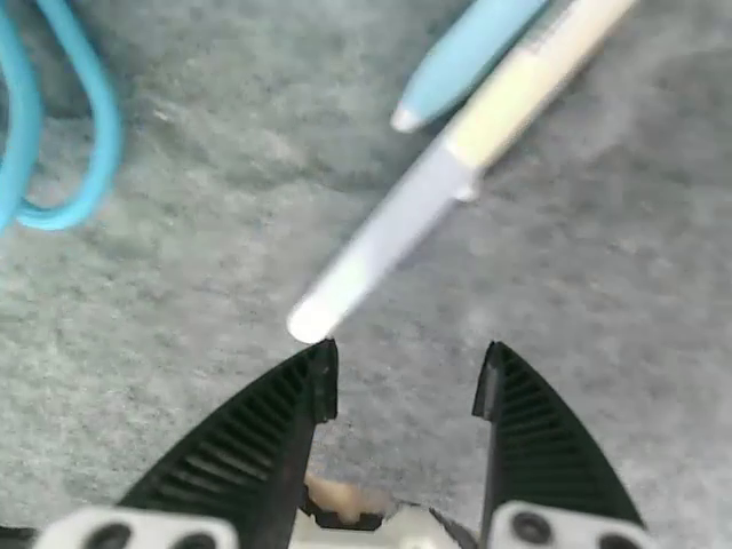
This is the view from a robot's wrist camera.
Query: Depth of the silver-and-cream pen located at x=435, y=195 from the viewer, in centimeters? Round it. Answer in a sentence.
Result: The camera sees the silver-and-cream pen located at x=435, y=195 at a depth of 13 cm.
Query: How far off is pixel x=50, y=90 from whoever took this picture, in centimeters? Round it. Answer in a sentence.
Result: Pixel x=50, y=90 sits 13 cm from the camera.
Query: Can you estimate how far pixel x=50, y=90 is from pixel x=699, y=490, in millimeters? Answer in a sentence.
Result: The vector from pixel x=699, y=490 to pixel x=50, y=90 has a length of 254 mm.
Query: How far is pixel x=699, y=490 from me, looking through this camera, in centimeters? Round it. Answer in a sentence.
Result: The range from the camera to pixel x=699, y=490 is 20 cm.
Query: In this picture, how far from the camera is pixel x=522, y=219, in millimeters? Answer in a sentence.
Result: Along the camera's viewing axis, pixel x=522, y=219 is 141 mm out.
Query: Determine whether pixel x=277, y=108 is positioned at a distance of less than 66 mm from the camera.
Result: nope
